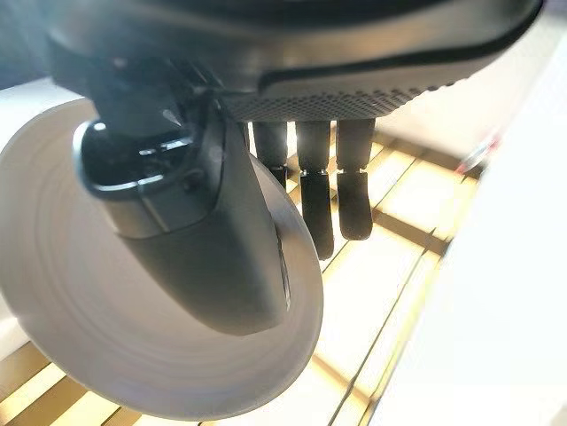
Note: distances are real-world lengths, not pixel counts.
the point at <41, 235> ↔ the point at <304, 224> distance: 5.6 inches.
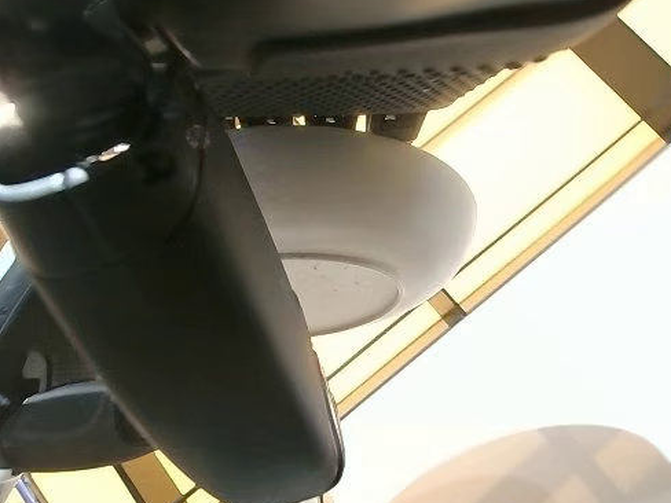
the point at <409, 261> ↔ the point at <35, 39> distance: 3.5 inches.
